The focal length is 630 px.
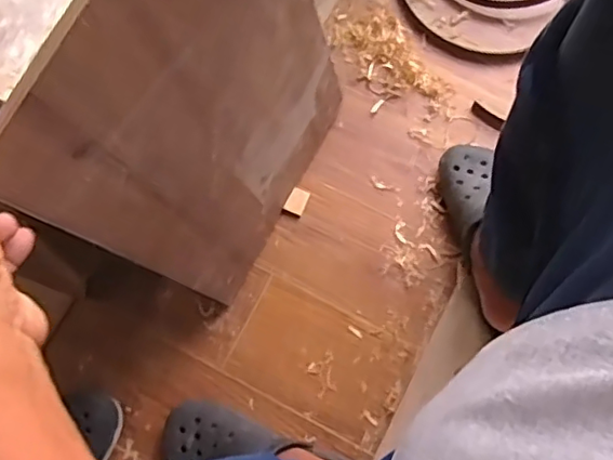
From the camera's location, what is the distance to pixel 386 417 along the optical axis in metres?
0.823

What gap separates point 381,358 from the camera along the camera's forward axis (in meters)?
0.842

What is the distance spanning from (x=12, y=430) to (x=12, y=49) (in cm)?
25.8

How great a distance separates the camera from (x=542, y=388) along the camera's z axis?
0.337 metres

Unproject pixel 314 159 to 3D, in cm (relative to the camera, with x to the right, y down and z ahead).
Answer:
(1.2, -10.3, 91.4)

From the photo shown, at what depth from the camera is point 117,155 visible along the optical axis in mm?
494

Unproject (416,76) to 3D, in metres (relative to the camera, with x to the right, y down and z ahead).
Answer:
(0.163, -0.225, 0.911)

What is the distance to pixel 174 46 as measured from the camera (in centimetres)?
48.4

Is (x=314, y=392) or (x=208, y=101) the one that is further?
(x=314, y=392)

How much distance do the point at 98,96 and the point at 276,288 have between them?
47.2 centimetres

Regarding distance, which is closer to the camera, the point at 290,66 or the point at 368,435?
the point at 290,66

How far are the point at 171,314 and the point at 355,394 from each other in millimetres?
273

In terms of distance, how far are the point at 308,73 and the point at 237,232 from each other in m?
0.212

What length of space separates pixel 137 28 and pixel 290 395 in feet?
1.802

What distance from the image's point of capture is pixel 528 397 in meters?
0.341

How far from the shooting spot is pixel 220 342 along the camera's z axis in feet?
2.836

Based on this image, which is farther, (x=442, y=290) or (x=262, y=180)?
(x=442, y=290)

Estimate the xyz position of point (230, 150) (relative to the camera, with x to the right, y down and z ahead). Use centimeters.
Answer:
(-8.0, -8.4, 66.8)

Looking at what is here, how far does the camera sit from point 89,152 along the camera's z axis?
0.460m

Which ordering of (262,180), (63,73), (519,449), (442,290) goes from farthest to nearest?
(442,290) > (262,180) > (63,73) > (519,449)

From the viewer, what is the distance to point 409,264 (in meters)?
0.865

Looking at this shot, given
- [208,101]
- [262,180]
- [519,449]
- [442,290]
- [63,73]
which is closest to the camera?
[519,449]

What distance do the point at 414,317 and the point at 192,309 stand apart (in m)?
0.304
